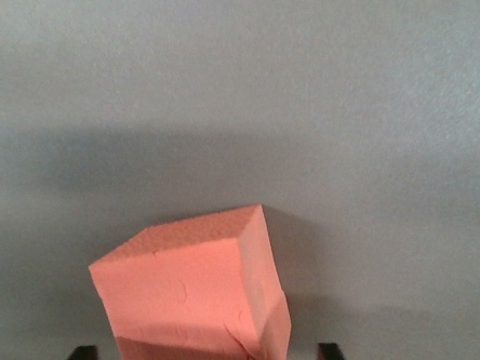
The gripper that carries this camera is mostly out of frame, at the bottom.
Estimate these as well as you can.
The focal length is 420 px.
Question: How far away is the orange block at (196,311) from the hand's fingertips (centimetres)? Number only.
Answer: 2.8

